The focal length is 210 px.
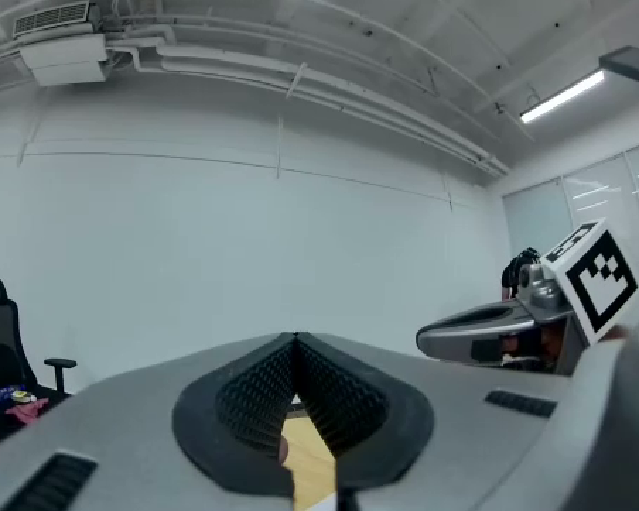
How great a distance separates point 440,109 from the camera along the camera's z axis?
250.3cm

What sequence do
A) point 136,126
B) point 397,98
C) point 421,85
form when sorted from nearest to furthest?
point 136,126
point 421,85
point 397,98

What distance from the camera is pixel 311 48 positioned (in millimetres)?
1435

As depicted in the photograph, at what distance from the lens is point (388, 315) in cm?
212.6

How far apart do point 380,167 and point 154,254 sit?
7.963 feet

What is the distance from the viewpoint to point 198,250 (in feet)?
4.798

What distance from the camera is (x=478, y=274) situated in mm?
2950

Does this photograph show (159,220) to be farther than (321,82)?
No

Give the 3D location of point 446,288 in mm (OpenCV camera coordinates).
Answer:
(1602, 439, 2556)

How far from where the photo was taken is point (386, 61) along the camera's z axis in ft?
6.440

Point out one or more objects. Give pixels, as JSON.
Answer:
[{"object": "table", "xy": [311, 462]}]

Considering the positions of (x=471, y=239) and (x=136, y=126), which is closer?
(x=136, y=126)

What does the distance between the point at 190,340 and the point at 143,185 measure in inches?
50.55

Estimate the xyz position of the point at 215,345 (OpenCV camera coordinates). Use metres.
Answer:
(-0.768, 0.699, 1.456)

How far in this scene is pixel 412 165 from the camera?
8.476ft

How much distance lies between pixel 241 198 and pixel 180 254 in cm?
66.5

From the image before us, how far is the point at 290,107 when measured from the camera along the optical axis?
1941 mm

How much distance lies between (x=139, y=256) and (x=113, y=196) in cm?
55.0
